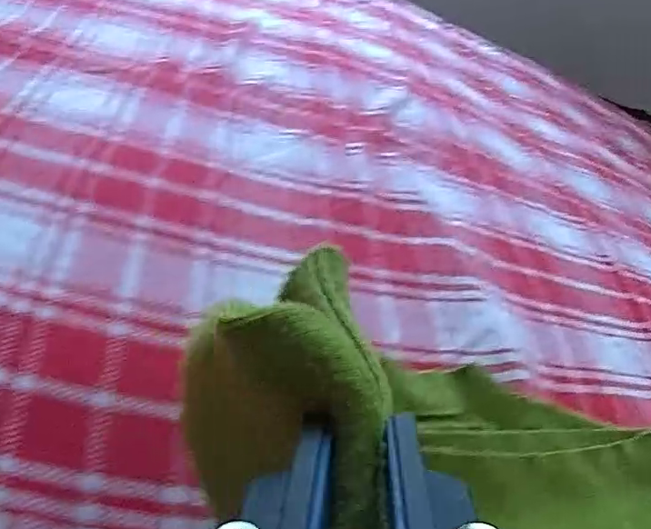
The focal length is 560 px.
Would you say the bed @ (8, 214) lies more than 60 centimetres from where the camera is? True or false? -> False
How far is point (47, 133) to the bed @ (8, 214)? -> About 8.8 centimetres
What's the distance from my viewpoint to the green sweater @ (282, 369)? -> About 11.7 centimetres
